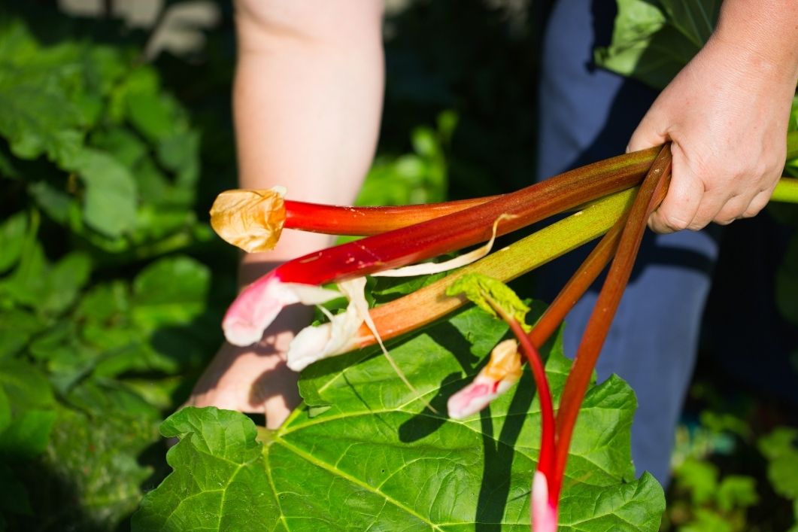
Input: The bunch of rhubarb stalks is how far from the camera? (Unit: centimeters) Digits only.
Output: 69.2
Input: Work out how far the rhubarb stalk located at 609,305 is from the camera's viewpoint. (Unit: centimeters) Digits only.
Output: 70.6
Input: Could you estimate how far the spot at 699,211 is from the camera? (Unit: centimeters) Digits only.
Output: 76.0
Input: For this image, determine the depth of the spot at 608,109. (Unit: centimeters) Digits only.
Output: 99.7
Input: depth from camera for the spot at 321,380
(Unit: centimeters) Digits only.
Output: 77.0
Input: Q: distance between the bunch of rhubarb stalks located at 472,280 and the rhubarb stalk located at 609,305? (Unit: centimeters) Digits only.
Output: 7.1
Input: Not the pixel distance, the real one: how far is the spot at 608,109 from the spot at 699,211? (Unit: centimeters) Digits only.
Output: 25.3
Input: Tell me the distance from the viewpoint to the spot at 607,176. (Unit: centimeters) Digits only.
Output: 75.6
